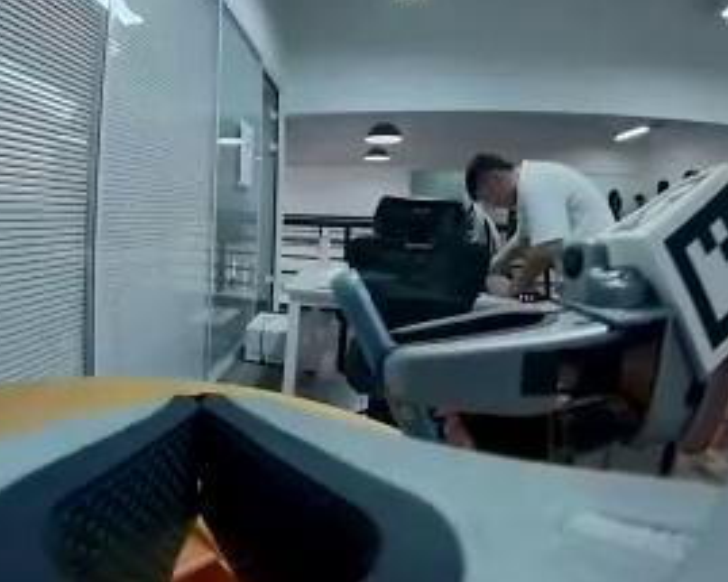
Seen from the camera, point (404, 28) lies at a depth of 385 cm.
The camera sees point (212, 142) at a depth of 204 cm.
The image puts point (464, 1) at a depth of 376 cm.
